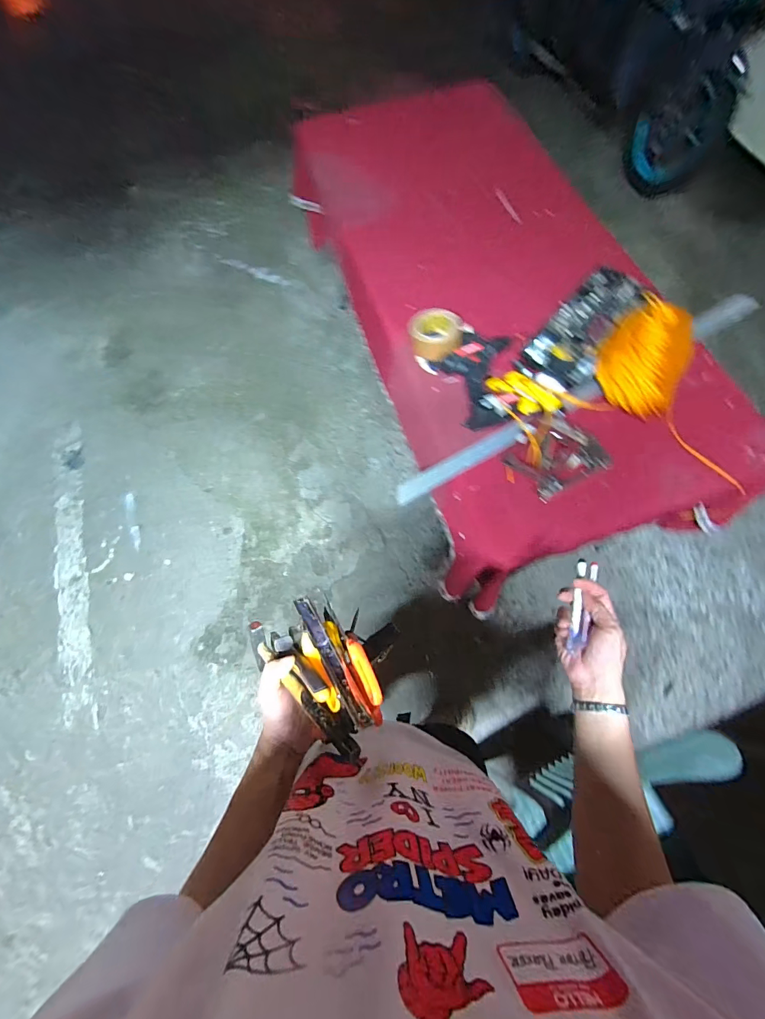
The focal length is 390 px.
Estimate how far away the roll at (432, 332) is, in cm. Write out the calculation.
Edge pixels: (408, 333), (463, 333)
Real size ~ 12.8 cm
Size in the image = 463 - 408 = 55 px
Distance from the camera = focal length * real size / size in the image = 390 * 12.8 / 55 = 90.8 cm
